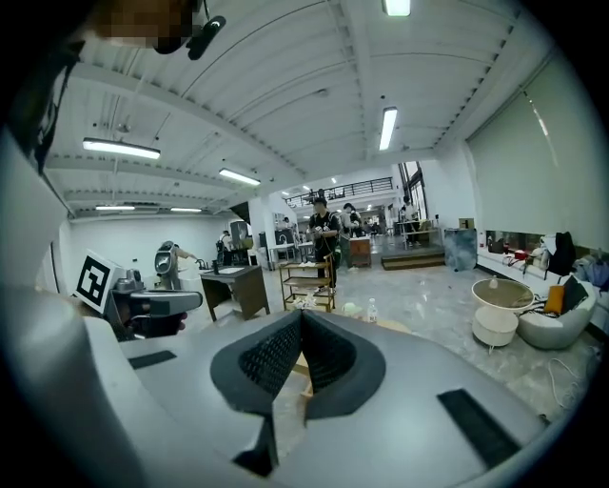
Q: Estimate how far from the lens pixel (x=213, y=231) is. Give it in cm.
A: roughly 519.8 cm
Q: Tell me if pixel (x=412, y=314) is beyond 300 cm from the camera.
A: no
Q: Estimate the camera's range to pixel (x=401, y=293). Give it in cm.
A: roughly 186.8 cm
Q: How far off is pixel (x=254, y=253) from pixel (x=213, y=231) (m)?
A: roughly 2.222 m
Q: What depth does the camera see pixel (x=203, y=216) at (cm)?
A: roughly 491.4 cm
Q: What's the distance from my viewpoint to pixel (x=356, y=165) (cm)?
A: roughly 344.2 cm
